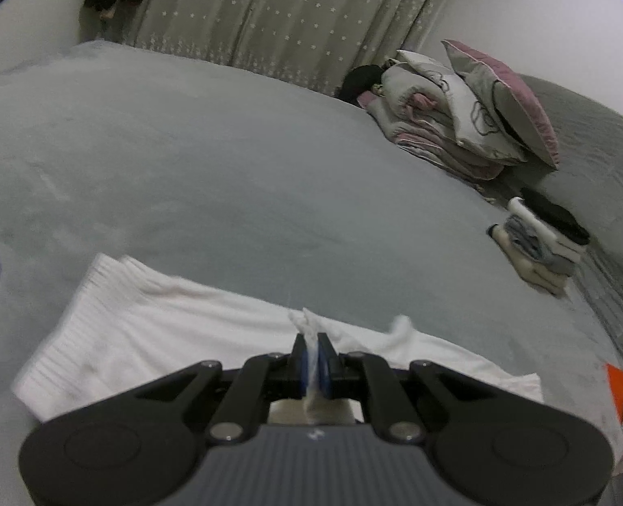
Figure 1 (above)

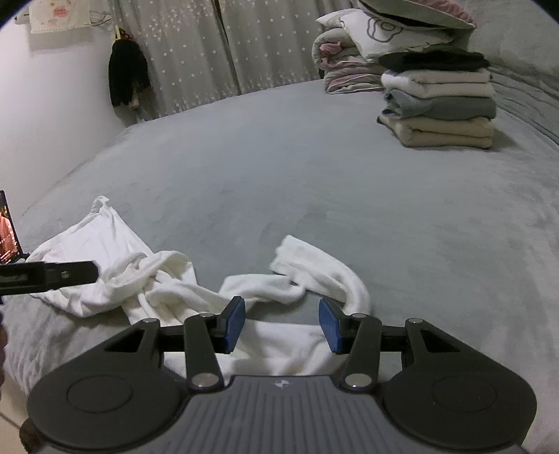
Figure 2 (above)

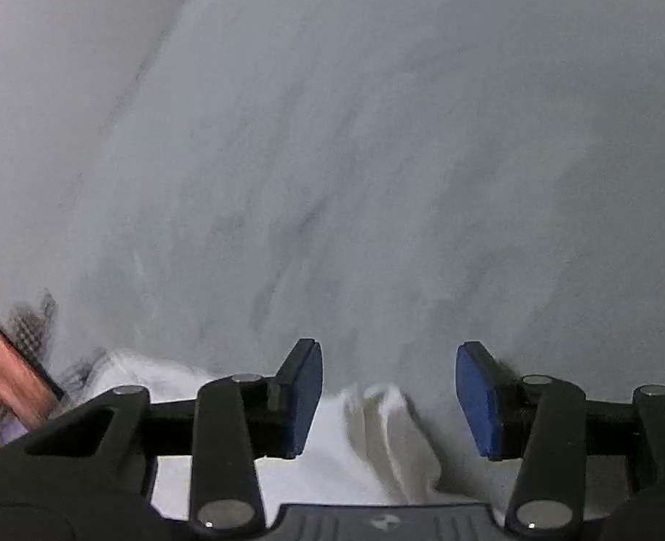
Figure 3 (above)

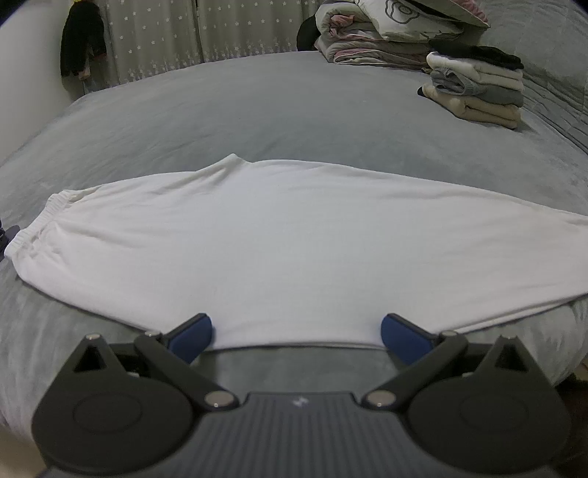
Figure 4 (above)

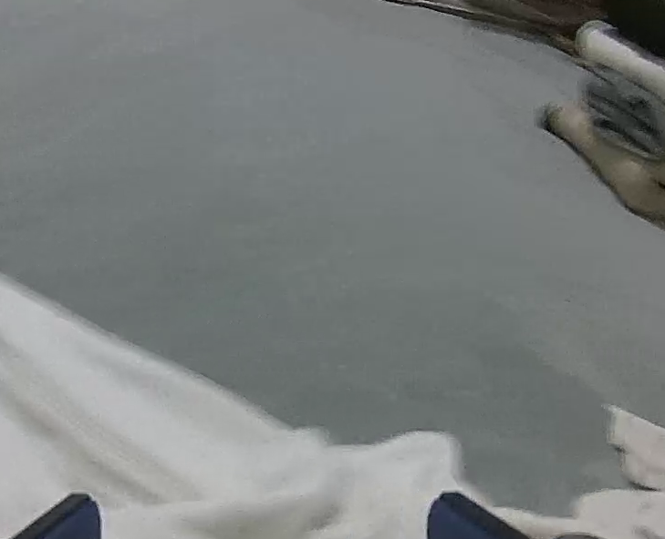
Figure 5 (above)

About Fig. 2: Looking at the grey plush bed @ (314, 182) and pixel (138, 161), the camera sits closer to the grey plush bed @ (314, 182).
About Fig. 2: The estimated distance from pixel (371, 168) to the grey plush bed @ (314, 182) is 84 mm.
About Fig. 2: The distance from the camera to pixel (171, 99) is 2281 mm.
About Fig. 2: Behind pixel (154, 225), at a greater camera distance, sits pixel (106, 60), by 1445 mm.
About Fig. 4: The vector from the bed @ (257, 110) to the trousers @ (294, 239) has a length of 322 mm.
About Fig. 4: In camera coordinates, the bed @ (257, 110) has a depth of 408 mm.
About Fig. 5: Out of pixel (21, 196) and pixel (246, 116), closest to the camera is pixel (21, 196).
